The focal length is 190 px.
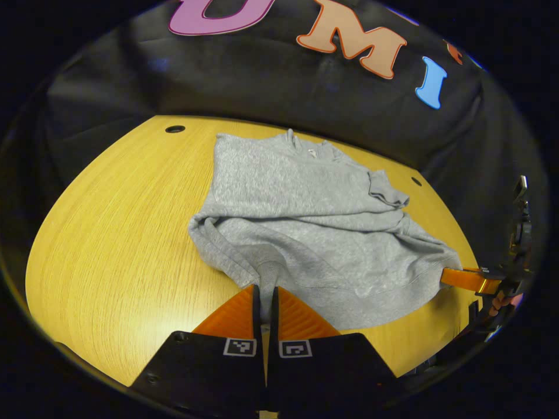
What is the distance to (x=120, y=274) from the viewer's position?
0.456 ft

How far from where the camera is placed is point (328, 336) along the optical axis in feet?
0.244

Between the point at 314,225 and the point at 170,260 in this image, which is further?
the point at 314,225

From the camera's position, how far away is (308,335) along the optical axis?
7.6 centimetres

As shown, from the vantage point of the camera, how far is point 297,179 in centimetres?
29.8

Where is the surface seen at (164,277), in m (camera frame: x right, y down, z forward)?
(-0.121, 0.082, 0.159)

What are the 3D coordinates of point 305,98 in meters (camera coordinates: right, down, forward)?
(0.077, -0.356, 0.440)

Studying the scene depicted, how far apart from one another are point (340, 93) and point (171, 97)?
49.4 cm

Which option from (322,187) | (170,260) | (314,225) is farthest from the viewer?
(322,187)

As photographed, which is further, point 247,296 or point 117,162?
point 117,162

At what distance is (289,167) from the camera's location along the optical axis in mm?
313

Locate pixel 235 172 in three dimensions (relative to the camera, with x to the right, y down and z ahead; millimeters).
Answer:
(-65, -63, 268)

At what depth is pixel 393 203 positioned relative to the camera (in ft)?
1.093

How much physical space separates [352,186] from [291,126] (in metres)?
0.311

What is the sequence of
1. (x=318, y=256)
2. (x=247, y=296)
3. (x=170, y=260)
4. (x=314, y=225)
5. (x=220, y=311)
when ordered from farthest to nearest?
(x=314, y=225) > (x=318, y=256) > (x=170, y=260) > (x=247, y=296) > (x=220, y=311)

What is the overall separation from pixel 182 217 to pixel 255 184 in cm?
11.4

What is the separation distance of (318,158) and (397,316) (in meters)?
0.383

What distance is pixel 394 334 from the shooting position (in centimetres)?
15.8

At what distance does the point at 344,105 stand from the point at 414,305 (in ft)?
1.891

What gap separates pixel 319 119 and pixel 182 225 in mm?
501

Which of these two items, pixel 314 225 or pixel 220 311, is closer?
pixel 220 311

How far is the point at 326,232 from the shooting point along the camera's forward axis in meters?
0.256

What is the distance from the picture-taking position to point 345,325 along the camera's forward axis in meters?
0.155
